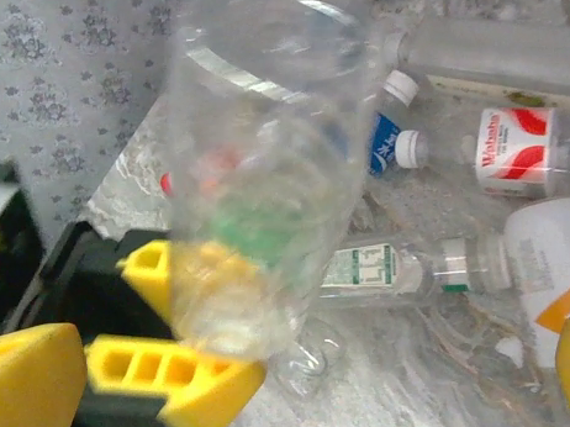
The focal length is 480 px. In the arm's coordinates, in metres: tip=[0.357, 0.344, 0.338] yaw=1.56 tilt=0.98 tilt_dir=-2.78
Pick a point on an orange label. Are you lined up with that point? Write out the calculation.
Orange label: pixel (566, 304)
Spot straight below the gripper: (531, 373)
Error right in the image ≈ 0.036 m
Error up in the image ≈ 0.036 m
Image right, in the arm's axes = (cos(yaw), sin(yaw)) = (cos(1.56), sin(1.56)) = (0.011, 1.000)
Image up, in the arm's axes = (-sin(yaw), cos(yaw)) = (-1.000, 0.011)
Move = error right · image right + error up · image up = 0.036 · (0.011, 1.000) + 0.036 · (-1.000, 0.011) = (-0.036, 0.036) m
Target = tip + move = (0.357, 0.344) + (-0.036, 0.036) = (0.321, 0.380) m
Distance to move = √((-0.036)² + 0.036²) = 0.051 m
Lined up (within 0.02 m)? 0.051 ≥ 0.02, so no
